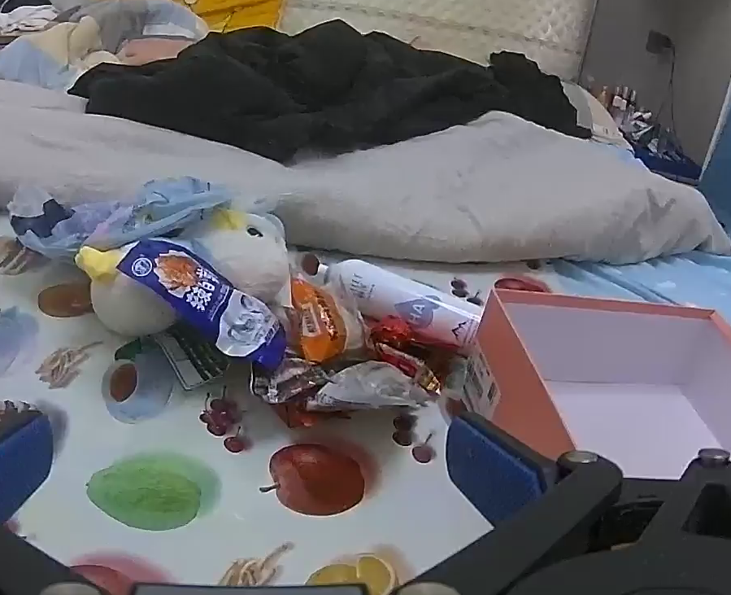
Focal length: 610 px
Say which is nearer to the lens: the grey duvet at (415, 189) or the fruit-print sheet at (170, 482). The fruit-print sheet
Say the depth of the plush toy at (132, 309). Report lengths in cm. 56.5 centimeters
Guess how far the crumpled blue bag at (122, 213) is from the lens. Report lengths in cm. 61.4 centimeters
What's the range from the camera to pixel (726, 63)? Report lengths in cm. 180.9 centimeters
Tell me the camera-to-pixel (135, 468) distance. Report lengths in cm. 47.1 centimeters
